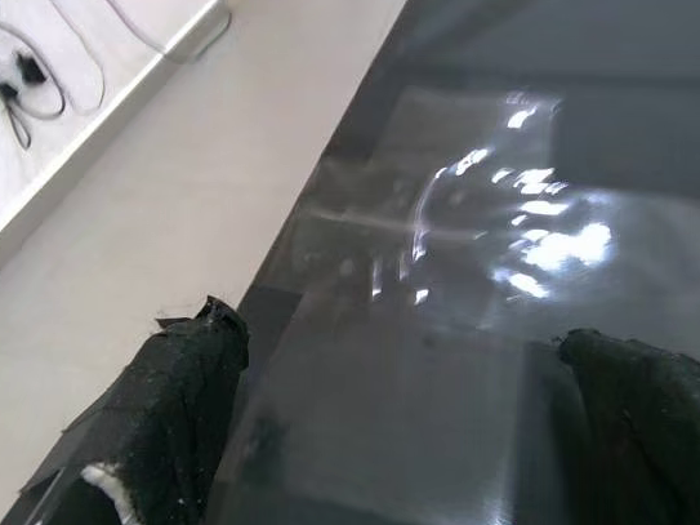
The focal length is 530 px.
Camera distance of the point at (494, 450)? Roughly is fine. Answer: Depth: 13 centimetres.
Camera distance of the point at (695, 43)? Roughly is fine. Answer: Depth: 25 centimetres.
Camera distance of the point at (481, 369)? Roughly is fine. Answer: Depth: 14 centimetres.
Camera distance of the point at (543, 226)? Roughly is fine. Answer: Depth: 18 centimetres.
